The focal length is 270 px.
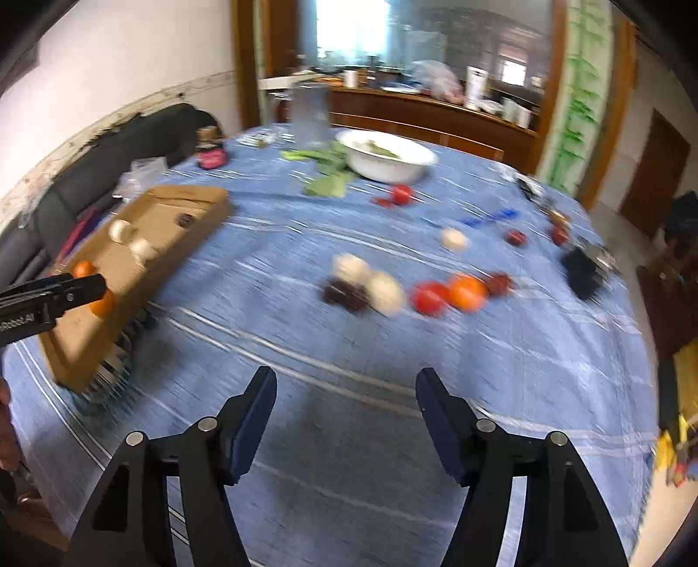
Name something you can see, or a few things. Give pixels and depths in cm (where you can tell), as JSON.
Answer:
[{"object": "red tomato", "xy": [430, 298], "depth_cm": 21.2}, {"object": "white bowl", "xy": [386, 153]}, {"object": "dark fruit", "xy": [345, 292], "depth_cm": 22.2}, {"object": "orange", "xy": [468, 292], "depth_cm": 21.6}, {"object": "glass jug", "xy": [309, 116]}]

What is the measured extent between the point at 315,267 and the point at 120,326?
0.212 m

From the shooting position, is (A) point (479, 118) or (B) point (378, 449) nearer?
(B) point (378, 449)

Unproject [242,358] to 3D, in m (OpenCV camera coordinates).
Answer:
(-0.080, 0.045, 0.197)

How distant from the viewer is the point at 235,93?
3.995 ft

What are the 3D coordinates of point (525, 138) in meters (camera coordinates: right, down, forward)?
(0.595, -0.532, 0.608)

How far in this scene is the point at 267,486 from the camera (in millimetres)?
137

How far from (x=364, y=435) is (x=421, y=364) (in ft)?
0.230

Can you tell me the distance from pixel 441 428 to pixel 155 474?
0.305ft

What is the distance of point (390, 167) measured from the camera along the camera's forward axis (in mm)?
339

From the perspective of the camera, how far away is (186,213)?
0.996ft

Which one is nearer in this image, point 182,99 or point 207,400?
point 207,400

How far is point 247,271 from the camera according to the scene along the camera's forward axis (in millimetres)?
256

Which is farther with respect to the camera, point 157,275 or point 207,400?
point 157,275

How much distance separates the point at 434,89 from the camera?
0.675m

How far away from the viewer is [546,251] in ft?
0.958

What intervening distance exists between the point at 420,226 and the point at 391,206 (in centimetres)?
4.4

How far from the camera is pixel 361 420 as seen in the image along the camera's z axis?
0.557 feet
